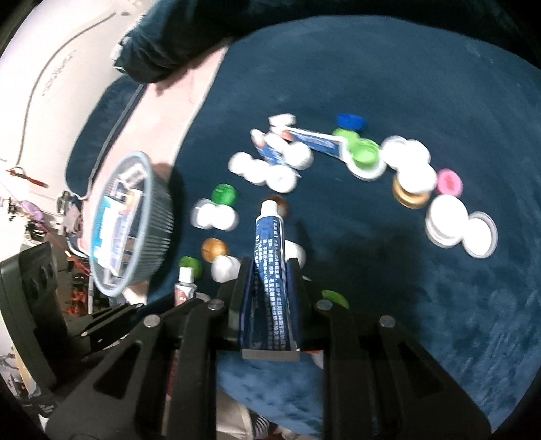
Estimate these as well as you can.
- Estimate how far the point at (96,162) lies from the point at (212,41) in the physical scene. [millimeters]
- Approx. 567 millimeters.
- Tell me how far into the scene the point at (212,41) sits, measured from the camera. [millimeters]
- Approx. 414 millimeters.
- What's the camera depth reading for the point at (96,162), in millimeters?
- Approx. 544 millimeters.
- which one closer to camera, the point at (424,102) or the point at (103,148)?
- The point at (424,102).
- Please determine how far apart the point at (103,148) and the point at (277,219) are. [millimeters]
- Approx. 784 millimeters.
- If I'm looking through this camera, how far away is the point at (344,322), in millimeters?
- Approx. 71 millimeters.
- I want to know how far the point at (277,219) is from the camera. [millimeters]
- Approx. 143 millimeters.
